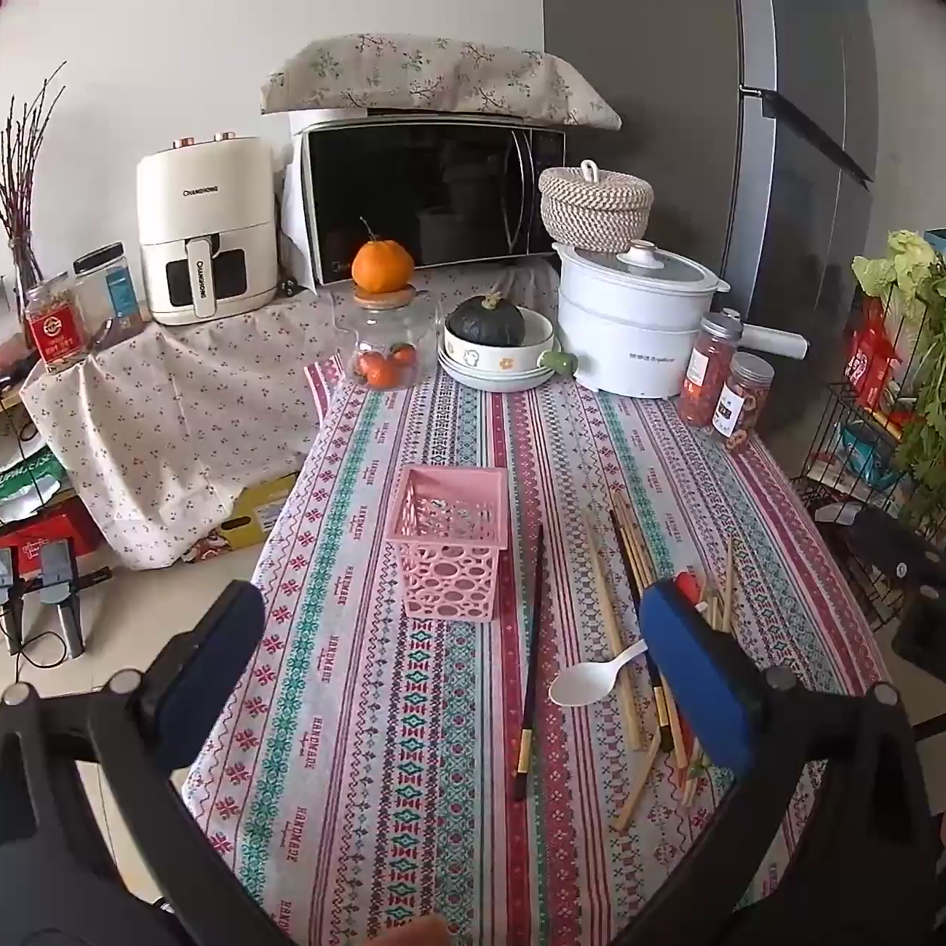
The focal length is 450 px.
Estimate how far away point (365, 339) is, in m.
0.562
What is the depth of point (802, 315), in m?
0.731
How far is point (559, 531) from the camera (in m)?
0.403
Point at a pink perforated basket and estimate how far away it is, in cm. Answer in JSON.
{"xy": [447, 514], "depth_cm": 34.8}
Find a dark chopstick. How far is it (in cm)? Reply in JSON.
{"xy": [536, 612], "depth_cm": 33.2}
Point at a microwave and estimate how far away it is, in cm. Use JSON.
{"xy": [443, 185], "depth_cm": 59.8}
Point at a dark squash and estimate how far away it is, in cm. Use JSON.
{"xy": [484, 320], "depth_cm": 54.5}
